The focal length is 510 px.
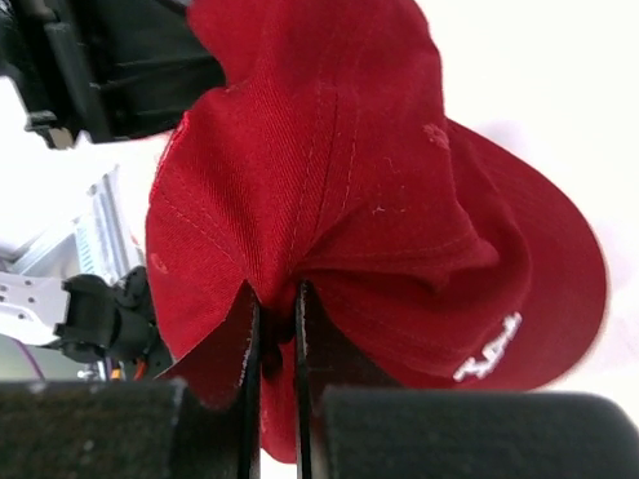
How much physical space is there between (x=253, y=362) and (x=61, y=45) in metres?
0.150

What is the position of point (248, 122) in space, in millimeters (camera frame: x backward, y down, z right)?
(-140, -33, -20)

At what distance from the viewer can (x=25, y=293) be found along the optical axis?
490 millimetres

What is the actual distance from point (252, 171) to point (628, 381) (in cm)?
40.3

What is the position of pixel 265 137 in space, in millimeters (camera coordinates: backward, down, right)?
(-137, -28, -15)

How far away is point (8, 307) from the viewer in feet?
1.555

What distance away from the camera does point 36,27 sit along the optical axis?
171 millimetres

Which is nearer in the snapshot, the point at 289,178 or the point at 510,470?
the point at 510,470

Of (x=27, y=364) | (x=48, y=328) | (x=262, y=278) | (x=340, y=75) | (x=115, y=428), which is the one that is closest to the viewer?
(x=115, y=428)

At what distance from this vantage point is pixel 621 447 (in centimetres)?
3.5

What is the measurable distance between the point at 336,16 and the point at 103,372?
0.606 m

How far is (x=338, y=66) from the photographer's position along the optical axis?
0.490ft

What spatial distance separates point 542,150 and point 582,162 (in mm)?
38

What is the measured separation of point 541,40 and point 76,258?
70.3 cm

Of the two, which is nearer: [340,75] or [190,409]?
[190,409]

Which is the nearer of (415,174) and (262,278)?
(262,278)

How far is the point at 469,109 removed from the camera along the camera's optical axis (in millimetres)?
559

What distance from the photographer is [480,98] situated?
55.7cm

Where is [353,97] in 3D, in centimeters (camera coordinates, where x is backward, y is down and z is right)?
(-14.6, -4.1, 0.9)

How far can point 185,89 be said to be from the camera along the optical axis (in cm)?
20.4

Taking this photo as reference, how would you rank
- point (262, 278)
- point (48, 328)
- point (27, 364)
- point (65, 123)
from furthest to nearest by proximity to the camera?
point (27, 364) → point (48, 328) → point (65, 123) → point (262, 278)

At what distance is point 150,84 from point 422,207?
0.122 metres

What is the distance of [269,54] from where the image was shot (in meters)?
0.143
